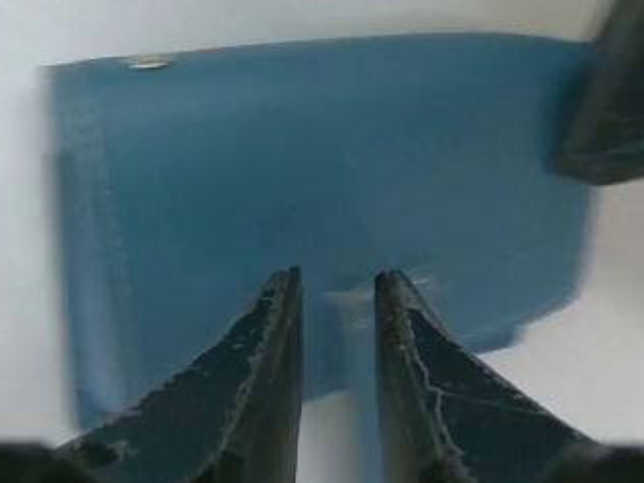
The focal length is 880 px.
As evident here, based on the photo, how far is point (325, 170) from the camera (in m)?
0.16

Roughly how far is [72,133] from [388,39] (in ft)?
0.20

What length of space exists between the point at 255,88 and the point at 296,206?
0.076 ft

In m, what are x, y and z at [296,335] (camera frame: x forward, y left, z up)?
(0.125, 0.003, -0.013)

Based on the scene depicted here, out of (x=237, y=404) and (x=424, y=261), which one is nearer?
(x=237, y=404)

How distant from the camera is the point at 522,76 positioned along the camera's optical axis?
164 mm

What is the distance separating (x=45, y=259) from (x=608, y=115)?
0.11 m

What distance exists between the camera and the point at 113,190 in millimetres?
151

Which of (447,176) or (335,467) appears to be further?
(335,467)

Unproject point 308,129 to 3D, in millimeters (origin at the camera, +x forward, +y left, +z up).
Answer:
(158, 2, 20)

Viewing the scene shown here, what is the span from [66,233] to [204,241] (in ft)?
0.09

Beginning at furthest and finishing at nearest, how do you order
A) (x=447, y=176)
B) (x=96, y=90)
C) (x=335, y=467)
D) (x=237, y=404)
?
(x=335, y=467) > (x=447, y=176) > (x=96, y=90) > (x=237, y=404)

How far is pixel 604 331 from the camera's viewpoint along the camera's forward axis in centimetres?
22.7

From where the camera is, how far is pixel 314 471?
20.1 centimetres

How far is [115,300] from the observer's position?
157 millimetres

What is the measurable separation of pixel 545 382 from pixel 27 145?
137 millimetres

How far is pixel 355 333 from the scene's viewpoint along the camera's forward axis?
0.585ft

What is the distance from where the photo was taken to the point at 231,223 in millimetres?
159

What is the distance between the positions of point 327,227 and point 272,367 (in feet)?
0.22

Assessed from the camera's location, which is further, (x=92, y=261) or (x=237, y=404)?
(x=92, y=261)

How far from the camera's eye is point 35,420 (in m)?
0.17

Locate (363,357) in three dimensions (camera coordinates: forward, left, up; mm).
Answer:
(183, -9, -24)

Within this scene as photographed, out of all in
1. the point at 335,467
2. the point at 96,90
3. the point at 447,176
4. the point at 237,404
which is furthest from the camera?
the point at 335,467
